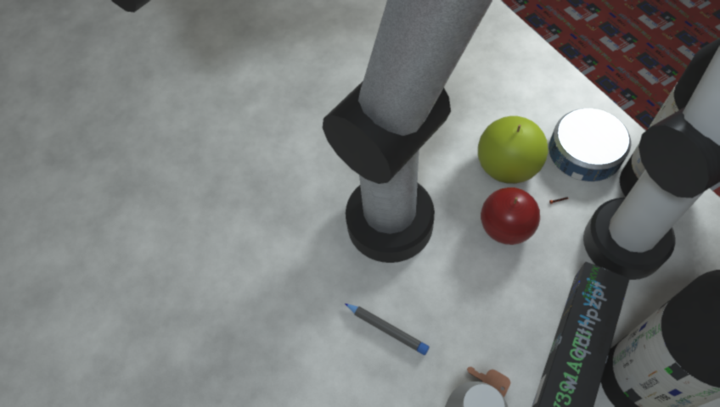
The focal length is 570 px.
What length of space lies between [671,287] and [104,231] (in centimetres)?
62.9

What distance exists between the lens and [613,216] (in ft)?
1.92

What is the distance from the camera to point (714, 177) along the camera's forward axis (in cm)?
42.3

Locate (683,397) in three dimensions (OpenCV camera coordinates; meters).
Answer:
(0.249, 0.149, 0.440)

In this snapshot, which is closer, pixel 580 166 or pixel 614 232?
pixel 614 232

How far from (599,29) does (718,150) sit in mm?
1614

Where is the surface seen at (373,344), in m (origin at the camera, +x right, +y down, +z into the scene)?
(0.013, 0.144, 0.582)

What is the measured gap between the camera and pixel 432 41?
1.072 feet

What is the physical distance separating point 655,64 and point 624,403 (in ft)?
5.06

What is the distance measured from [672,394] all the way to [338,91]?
0.50 m

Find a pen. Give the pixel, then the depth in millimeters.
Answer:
[389,329], 578 millimeters

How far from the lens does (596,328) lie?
0.54 metres

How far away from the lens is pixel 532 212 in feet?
1.93

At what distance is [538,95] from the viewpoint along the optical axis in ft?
2.38

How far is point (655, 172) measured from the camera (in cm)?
46.7

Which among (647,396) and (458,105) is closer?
(647,396)

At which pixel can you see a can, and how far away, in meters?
[589,144], 0.643 meters

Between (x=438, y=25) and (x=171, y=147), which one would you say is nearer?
(x=438, y=25)

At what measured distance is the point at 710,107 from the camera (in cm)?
40.1

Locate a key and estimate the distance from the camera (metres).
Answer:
(492, 379), 0.555 metres
